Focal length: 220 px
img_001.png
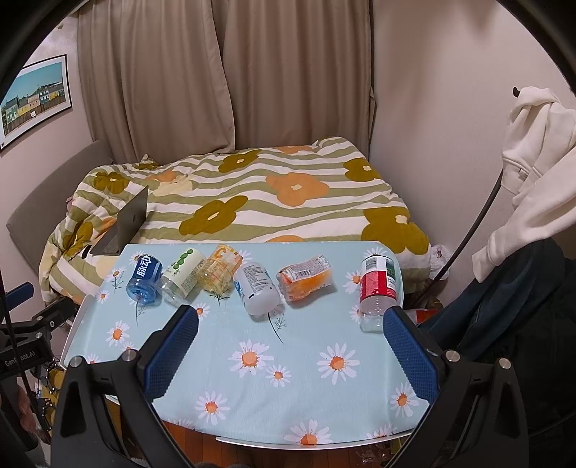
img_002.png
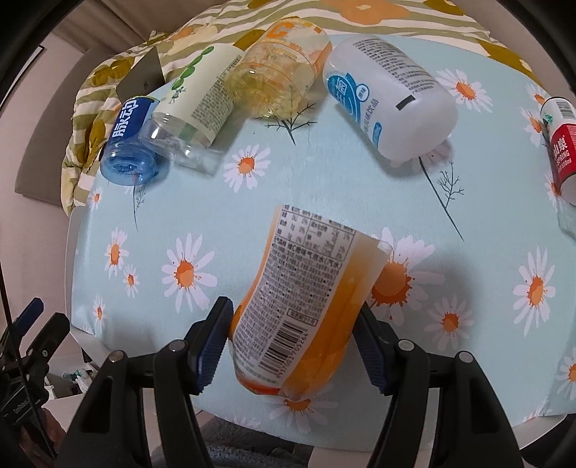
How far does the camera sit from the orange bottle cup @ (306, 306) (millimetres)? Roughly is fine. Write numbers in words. Eighty millimetres
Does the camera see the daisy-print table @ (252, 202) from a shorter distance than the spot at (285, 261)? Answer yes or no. No
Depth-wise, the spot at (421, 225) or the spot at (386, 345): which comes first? The spot at (386, 345)
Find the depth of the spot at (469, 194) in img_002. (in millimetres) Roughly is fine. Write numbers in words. One hundred twelve millimetres
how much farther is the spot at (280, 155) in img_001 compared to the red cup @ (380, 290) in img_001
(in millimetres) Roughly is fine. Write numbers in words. Nine hundred fifty-two millimetres
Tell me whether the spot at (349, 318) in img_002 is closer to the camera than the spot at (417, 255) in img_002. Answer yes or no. Yes
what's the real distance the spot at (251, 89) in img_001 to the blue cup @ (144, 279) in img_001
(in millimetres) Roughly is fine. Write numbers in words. One thousand four hundred forty-three millimetres
